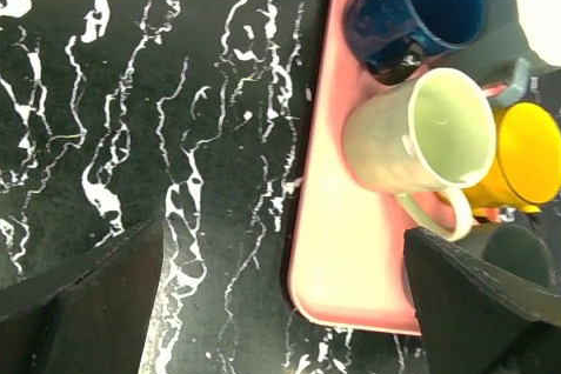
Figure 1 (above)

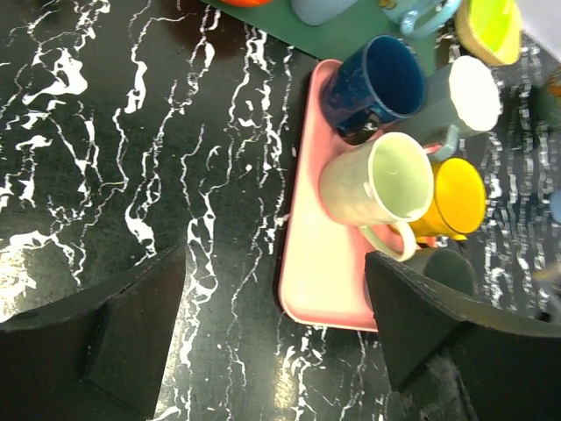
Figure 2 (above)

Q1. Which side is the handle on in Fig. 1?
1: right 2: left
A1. 1: right

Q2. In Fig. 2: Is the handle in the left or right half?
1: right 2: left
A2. 1: right

